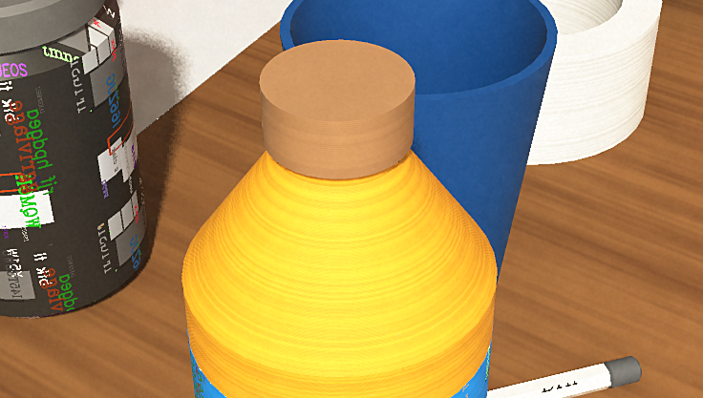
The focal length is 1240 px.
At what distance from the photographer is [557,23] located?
54.0 cm

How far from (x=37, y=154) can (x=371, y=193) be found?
0.527 ft

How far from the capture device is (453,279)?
9.82 inches

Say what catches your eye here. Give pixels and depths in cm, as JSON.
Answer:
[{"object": "bottle", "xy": [339, 268], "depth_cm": 23.9}]

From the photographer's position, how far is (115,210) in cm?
39.9

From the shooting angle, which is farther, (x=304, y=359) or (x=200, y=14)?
(x=200, y=14)

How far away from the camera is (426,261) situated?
245 millimetres

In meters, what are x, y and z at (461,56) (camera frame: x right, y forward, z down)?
(0.036, 0.400, -0.046)

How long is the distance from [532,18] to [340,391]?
0.17 meters

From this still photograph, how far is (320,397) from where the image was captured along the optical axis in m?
0.24

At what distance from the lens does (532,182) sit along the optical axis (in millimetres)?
471

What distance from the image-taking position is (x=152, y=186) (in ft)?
1.54

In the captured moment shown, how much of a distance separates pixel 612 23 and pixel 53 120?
0.22 metres

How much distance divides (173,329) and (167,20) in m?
0.21

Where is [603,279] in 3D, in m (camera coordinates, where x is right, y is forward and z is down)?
(0.087, 0.426, 0.028)

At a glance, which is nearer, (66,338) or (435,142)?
(435,142)

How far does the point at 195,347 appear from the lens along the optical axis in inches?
10.32

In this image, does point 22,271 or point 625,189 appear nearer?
point 22,271
